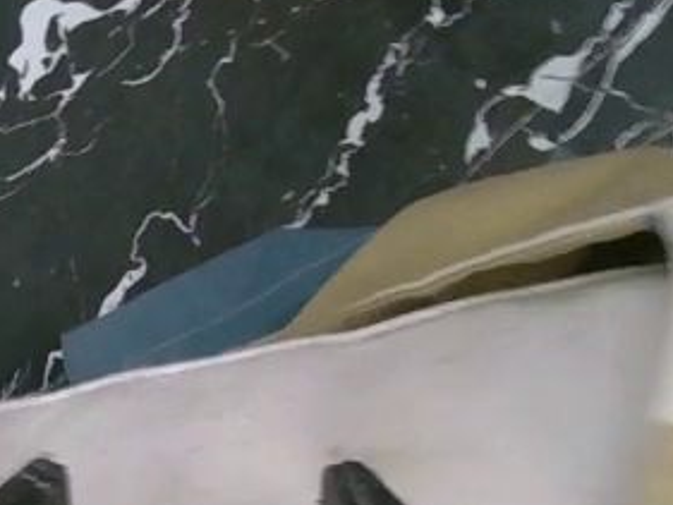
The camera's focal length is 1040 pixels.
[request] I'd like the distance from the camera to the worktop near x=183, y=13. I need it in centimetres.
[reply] 38.3
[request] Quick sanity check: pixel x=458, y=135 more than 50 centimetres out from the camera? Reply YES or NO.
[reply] NO
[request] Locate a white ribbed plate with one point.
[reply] Not in the image
